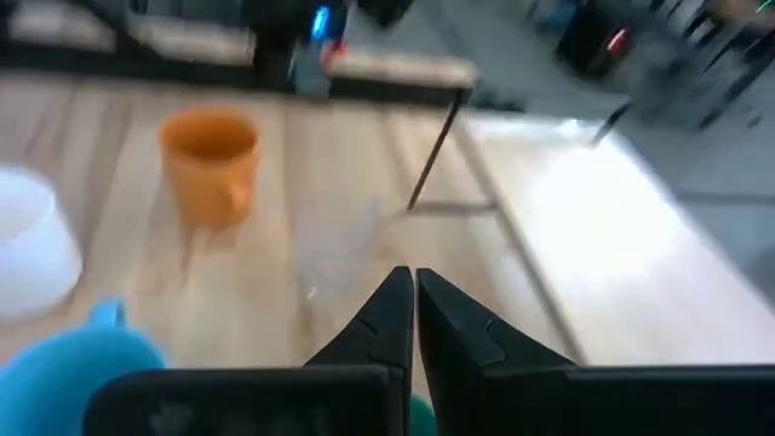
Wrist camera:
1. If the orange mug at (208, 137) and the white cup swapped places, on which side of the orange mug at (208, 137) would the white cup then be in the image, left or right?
right
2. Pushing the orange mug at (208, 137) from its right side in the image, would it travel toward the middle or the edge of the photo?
the edge
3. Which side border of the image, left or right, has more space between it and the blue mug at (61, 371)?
right
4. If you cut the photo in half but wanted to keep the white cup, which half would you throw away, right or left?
right
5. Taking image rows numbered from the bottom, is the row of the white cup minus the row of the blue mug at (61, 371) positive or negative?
positive
